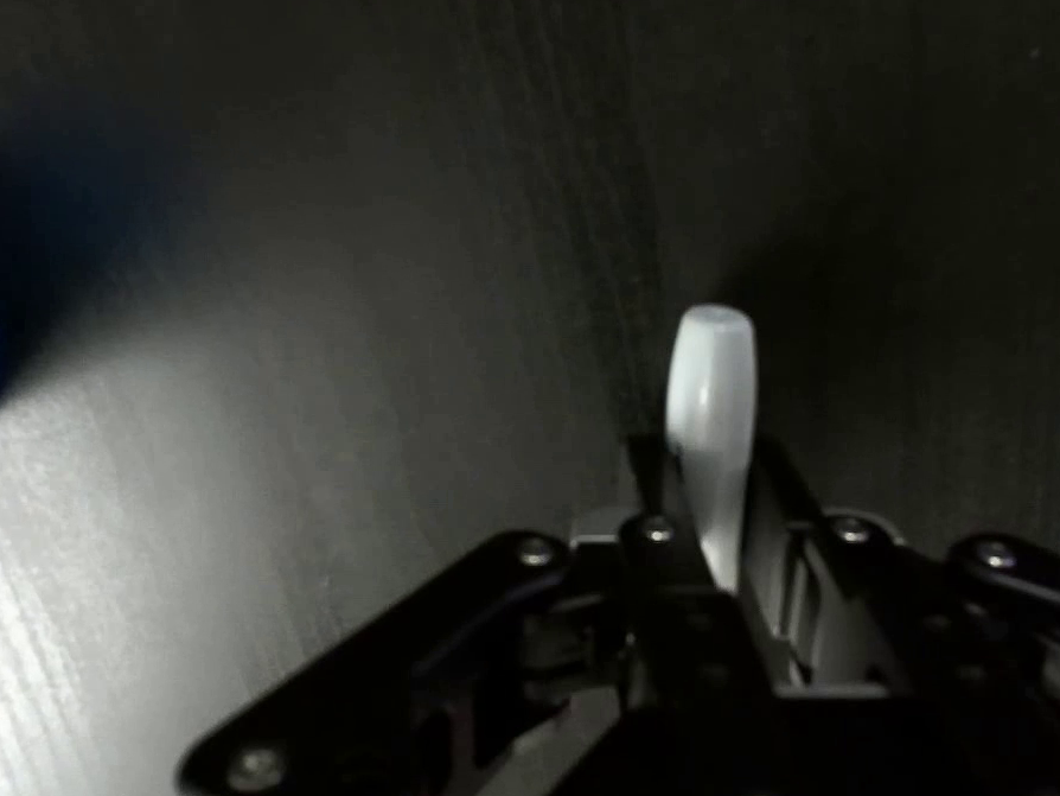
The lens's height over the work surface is 0.16 metres.
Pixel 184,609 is 0.00 metres above the work surface.
